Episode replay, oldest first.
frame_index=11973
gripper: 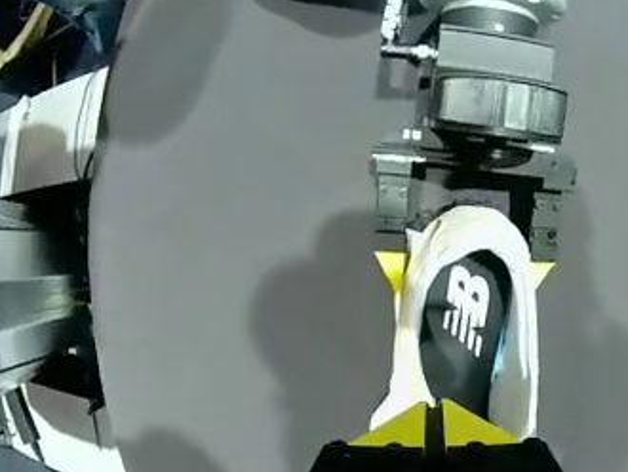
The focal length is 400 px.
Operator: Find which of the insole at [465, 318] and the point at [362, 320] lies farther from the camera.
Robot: the point at [362, 320]
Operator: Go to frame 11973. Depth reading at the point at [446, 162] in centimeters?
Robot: 24.2 centimeters
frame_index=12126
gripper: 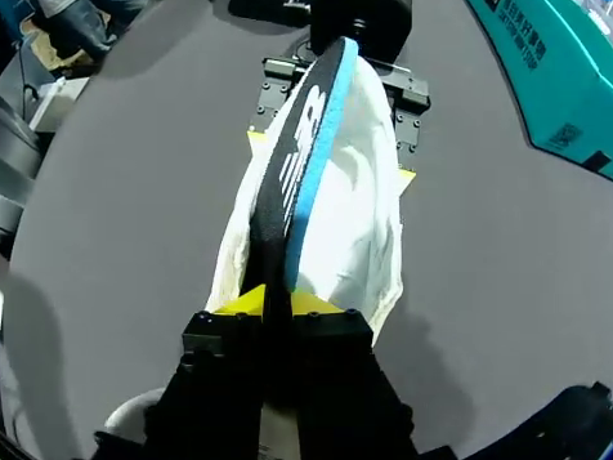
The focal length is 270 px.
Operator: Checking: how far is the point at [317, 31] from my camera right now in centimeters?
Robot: 15.2 centimeters
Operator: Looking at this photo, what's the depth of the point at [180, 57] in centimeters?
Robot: 26.4 centimeters
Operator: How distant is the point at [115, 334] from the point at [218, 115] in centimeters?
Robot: 23.2 centimeters
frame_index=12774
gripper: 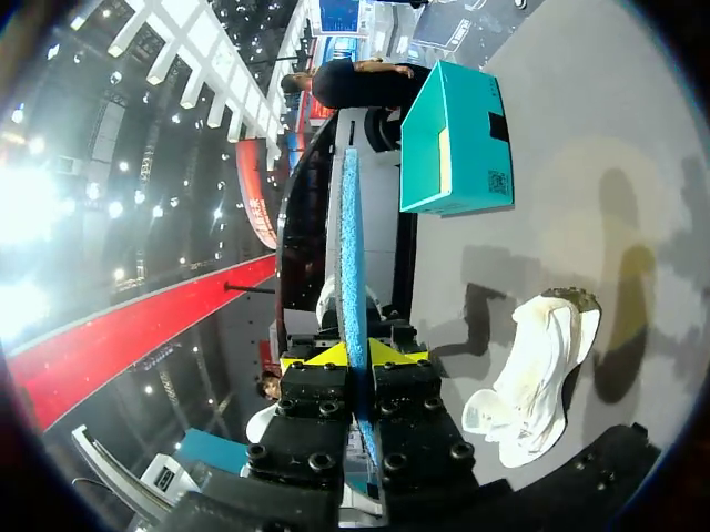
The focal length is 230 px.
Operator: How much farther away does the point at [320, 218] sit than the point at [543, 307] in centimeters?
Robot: 248.8 centimeters
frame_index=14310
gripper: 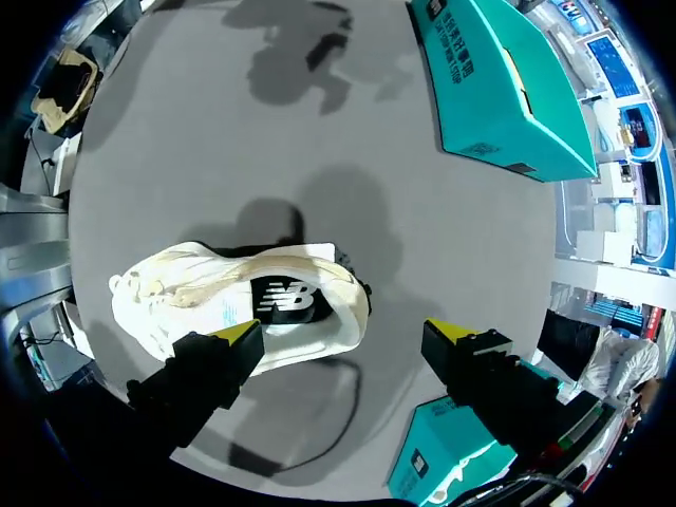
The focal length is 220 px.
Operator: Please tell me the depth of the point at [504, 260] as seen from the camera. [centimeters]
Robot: 29.6 centimeters
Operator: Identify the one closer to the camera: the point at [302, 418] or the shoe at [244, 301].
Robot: the shoe at [244, 301]
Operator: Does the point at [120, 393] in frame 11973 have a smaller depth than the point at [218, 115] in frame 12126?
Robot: no
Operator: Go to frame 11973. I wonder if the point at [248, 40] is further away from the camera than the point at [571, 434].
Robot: yes
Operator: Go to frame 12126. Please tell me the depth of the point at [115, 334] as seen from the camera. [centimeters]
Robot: 18.5 centimeters
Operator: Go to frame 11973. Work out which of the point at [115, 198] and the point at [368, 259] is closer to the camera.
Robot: the point at [368, 259]
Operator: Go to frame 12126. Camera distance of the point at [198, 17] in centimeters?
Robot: 28.8 centimeters
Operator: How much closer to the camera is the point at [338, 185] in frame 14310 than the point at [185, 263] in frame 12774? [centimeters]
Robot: 433.9 centimeters
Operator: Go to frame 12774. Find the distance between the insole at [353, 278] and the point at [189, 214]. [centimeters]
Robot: 613.9 centimeters
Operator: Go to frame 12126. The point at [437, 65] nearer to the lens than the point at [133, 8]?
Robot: yes
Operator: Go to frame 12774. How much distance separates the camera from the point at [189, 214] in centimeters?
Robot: 453.4 centimeters
